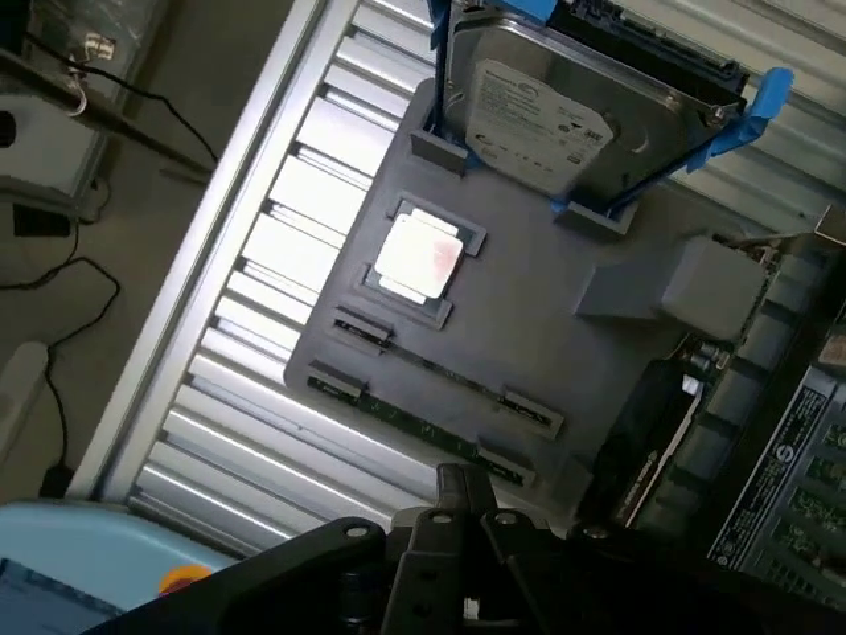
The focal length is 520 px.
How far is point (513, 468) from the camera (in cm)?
29.6
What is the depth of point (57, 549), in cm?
28.9
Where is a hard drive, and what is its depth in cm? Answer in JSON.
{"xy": [588, 105], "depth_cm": 18.9}
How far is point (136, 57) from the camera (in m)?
1.035
